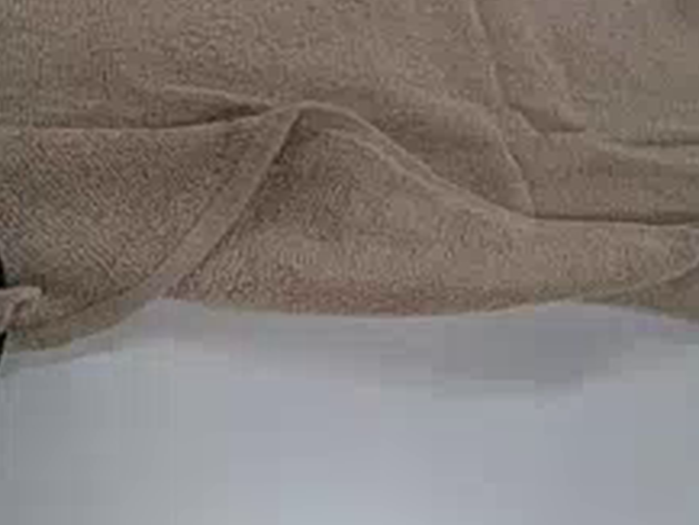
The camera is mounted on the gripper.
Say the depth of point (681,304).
approximately 0.388 meters
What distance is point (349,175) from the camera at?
approximately 0.269 meters
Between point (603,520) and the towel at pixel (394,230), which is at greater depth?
point (603,520)
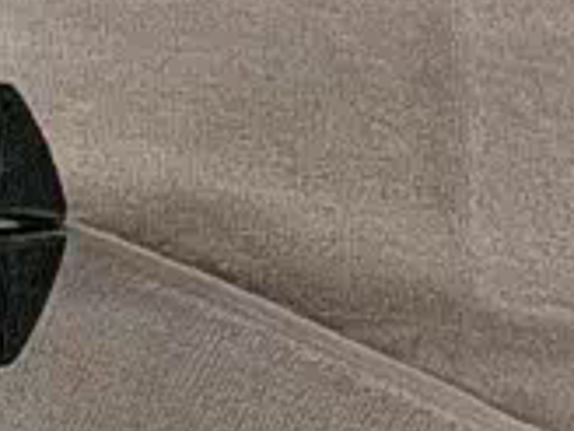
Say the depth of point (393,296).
approximately 0.265 meters
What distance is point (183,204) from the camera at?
approximately 0.260 meters
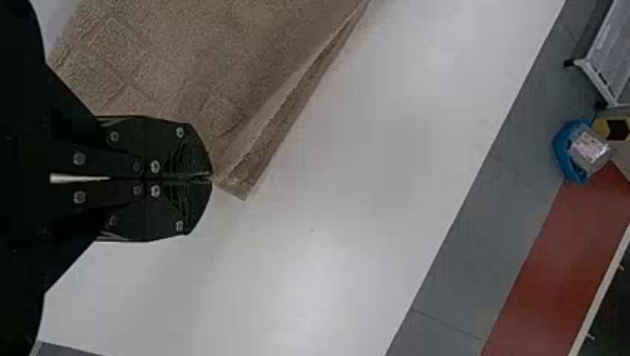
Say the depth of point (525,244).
approximately 1.747 meters
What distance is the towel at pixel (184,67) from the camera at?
approximately 0.235 meters
